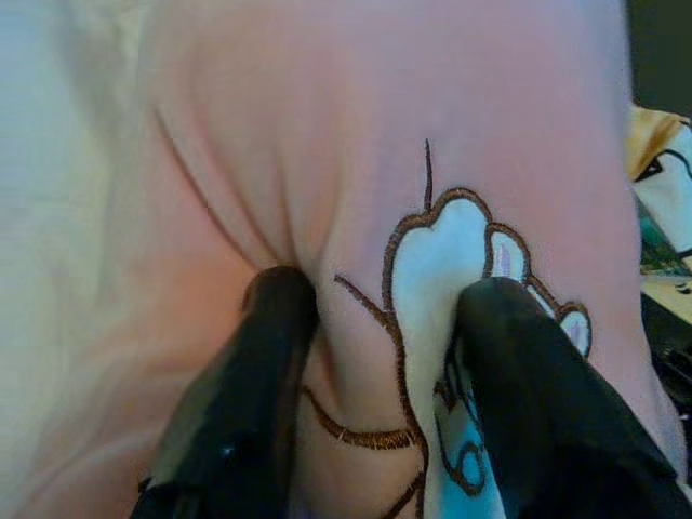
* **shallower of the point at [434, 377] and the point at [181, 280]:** point at [434, 377]
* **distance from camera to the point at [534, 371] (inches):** 2.6
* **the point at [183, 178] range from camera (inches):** 4.3
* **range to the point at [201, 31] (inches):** 4.1
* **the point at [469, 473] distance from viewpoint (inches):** 3.3
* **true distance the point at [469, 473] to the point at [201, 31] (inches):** 4.5
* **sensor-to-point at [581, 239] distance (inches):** 5.2
